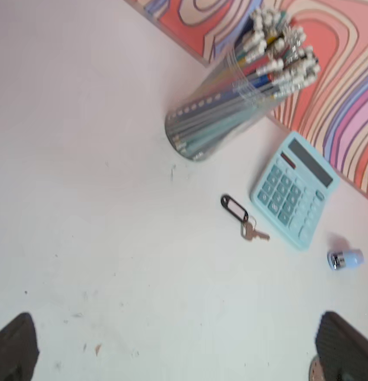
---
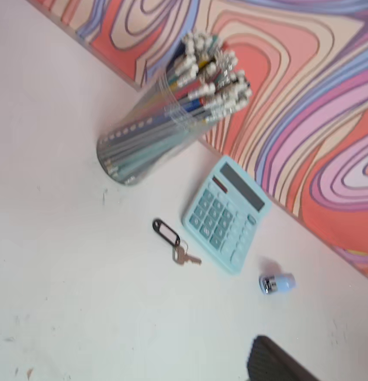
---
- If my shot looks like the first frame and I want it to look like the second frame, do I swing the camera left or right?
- Right.
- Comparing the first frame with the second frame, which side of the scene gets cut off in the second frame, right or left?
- Left.
